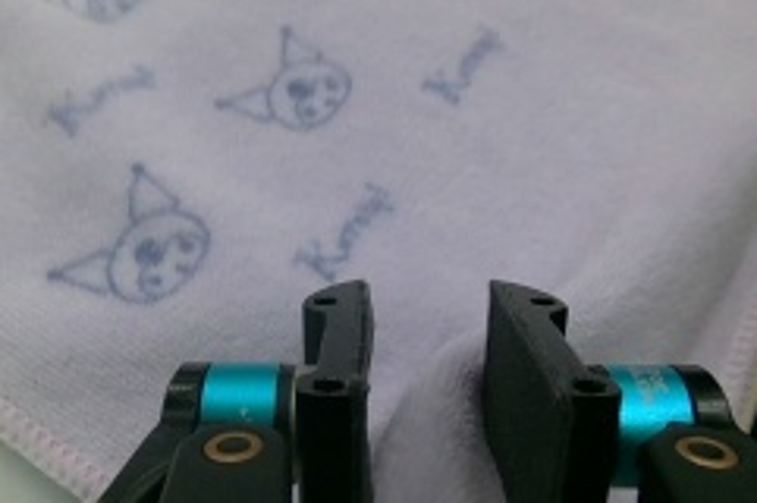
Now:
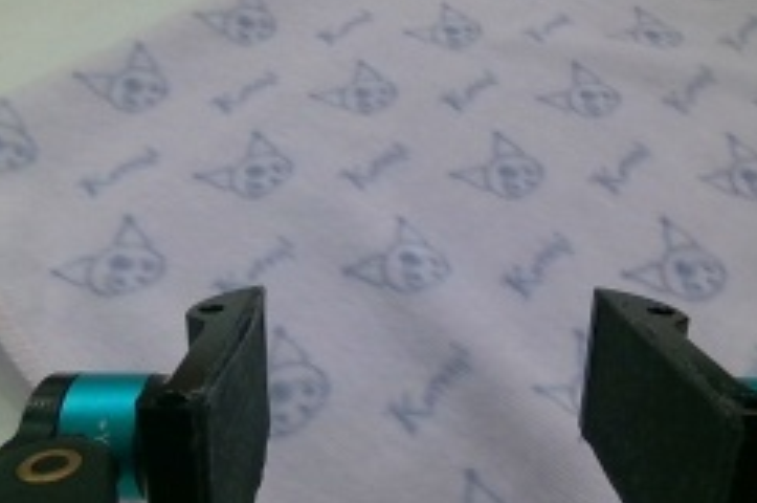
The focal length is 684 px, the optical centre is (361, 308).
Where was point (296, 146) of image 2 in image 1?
out of view
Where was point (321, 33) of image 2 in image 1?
out of view
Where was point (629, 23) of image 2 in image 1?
out of view
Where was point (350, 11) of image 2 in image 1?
out of view
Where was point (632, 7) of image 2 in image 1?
out of view
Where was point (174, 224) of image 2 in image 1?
out of view
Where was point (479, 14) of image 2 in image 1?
out of view
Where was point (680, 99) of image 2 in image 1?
out of view
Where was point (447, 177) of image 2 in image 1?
out of view
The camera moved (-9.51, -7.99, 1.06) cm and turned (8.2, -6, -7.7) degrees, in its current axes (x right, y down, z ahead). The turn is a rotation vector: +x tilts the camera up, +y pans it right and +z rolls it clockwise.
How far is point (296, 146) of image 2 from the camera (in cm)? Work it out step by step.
Match in image 1: out of view, so can't triangulate
Estimated depth ≈ 23.3 cm
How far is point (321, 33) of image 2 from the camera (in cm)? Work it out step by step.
Match in image 1: out of view, so can't triangulate
Estimated depth ≈ 27.3 cm
